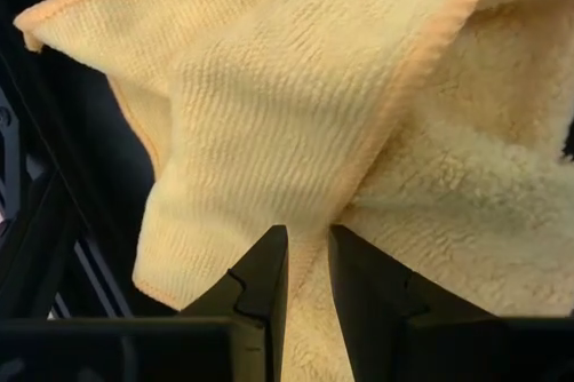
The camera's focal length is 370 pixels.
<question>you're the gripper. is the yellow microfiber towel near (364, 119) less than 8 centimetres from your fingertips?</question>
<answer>Yep.</answer>
